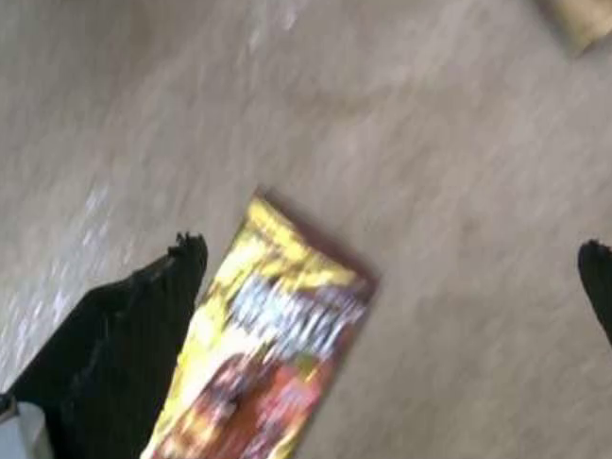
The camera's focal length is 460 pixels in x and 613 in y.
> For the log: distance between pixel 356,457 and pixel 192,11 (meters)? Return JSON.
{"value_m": 0.248}
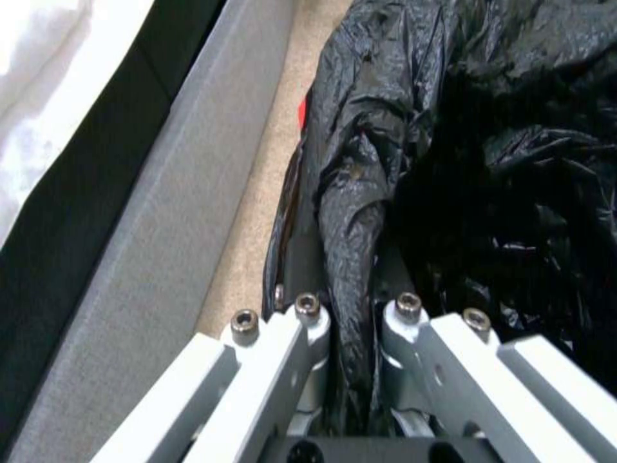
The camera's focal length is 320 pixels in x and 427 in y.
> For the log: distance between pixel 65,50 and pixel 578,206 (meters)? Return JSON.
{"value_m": 0.388}
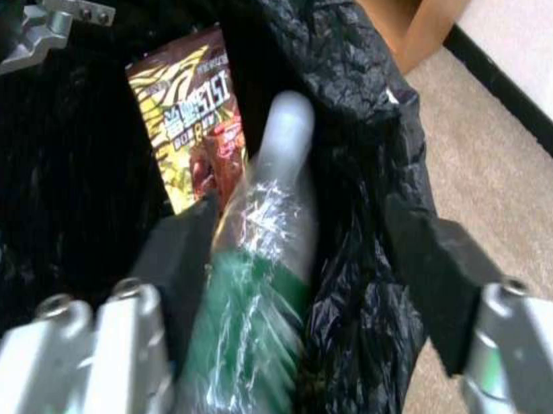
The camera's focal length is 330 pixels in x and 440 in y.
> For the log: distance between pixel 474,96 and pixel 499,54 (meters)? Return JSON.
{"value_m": 0.100}
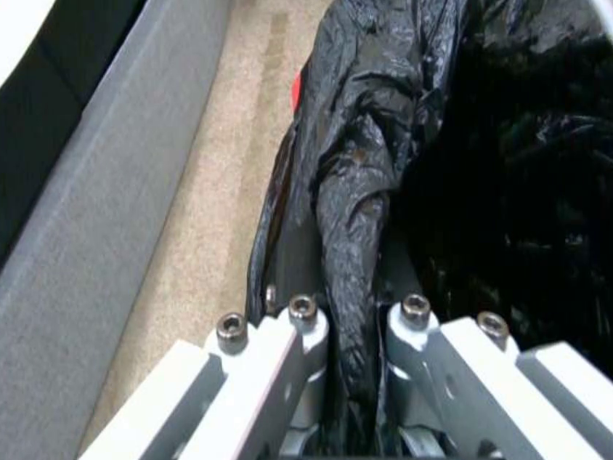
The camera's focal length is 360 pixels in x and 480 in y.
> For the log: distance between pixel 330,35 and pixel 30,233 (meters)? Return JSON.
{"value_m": 0.427}
